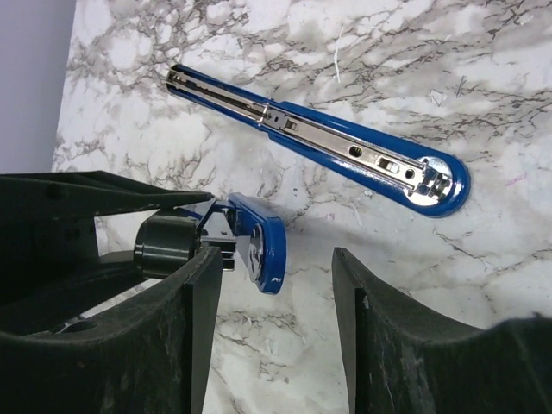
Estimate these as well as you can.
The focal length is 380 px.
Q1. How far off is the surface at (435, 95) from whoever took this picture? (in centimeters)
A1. ~21.7 cm.

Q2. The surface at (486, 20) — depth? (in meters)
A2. ~0.201 m.

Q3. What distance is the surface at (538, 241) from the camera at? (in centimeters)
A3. ~17.7 cm.

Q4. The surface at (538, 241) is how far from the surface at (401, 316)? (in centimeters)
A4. ~14.2 cm.

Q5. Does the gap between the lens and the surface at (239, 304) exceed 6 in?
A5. Yes.

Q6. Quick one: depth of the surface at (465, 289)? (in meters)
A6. ~0.197 m.

